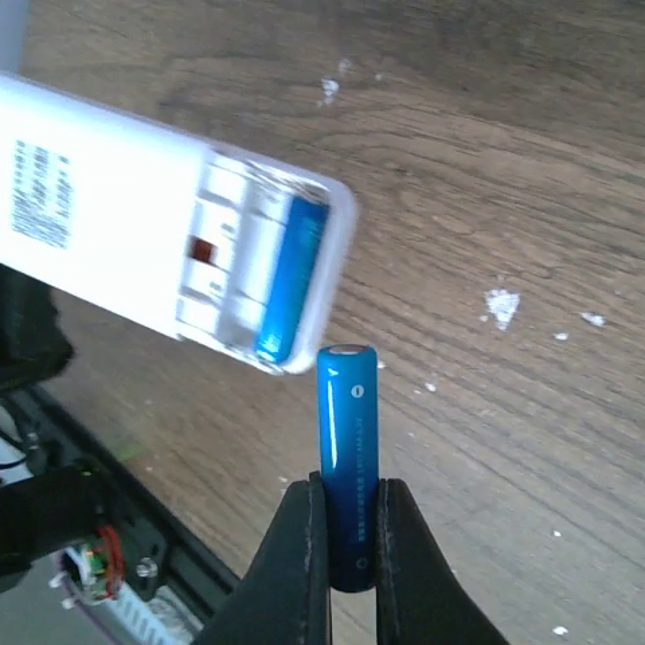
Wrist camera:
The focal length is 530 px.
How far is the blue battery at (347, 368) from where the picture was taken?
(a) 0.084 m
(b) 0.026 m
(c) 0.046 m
(a)
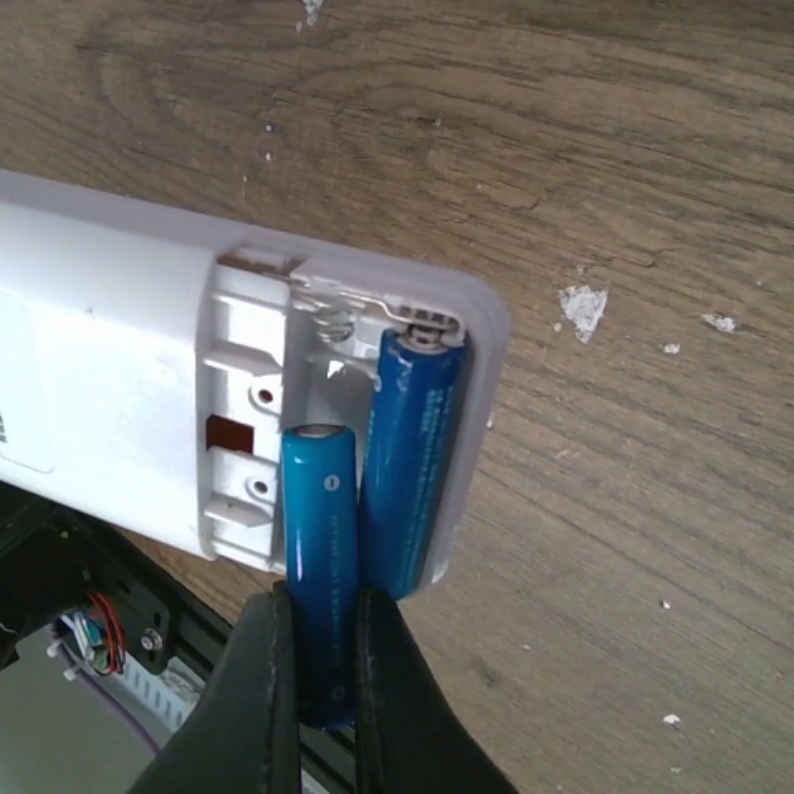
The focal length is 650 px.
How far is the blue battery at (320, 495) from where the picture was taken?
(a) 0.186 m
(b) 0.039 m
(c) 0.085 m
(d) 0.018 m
(c)
